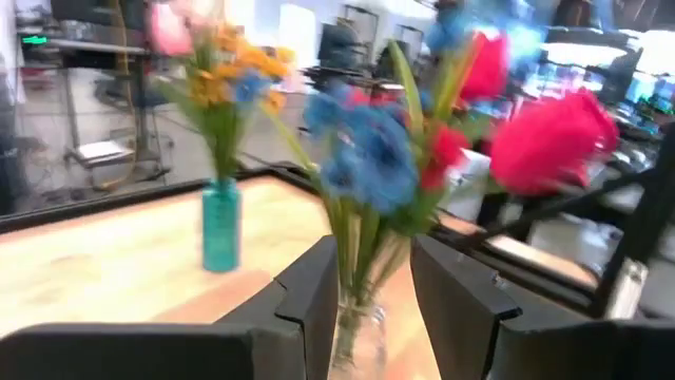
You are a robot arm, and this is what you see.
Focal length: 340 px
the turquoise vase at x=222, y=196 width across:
0.048 m
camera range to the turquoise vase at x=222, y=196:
0.464 m
